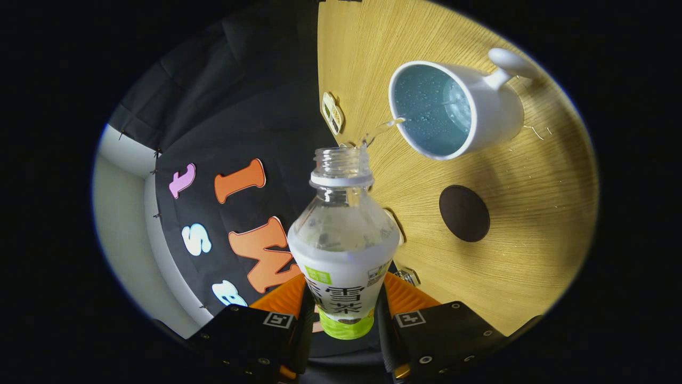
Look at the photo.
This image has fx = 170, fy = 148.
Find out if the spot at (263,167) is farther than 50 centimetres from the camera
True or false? true
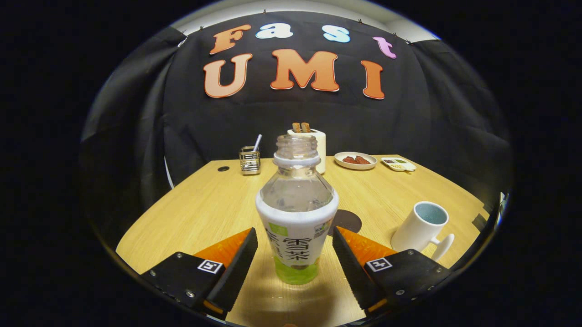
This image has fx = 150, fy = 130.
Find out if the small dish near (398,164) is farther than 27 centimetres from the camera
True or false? true
